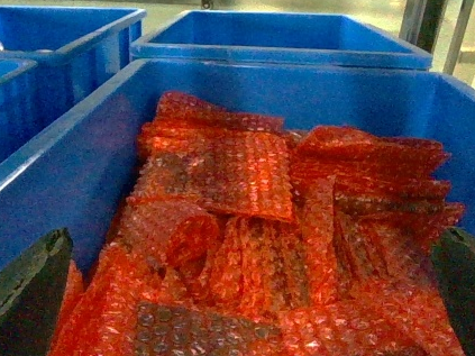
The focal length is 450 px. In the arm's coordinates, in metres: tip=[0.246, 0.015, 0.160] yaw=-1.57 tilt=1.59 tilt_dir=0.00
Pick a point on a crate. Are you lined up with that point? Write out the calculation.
Crate: at (212, 85)
Spot straight below the gripper: below the picture
Offset right in the picture ≈ -0.012 m
Offset up in the picture ≈ 0.412 m
Picture right, in the arm's axes = (cos(yaw), sin(yaw)) = (cos(-1.57), sin(-1.57)) = (0.001, -1.000)
Picture up, in the arm's axes = (-sin(yaw), cos(yaw)) = (1.000, 0.001)
Move = offset right * picture right + offset up * picture up = -0.012 * (0.001, -1.000) + 0.412 * (1.000, 0.001) = (0.412, 0.012) m
New position = tip + move = (0.246, 0.015) + (0.412, 0.012) = (0.658, 0.027) m
Distance to move = sqrt(0.412^2 + 0.012^2) = 0.412 m
Lined up (within 0.02 m)? 0.412 >= 0.02, so no
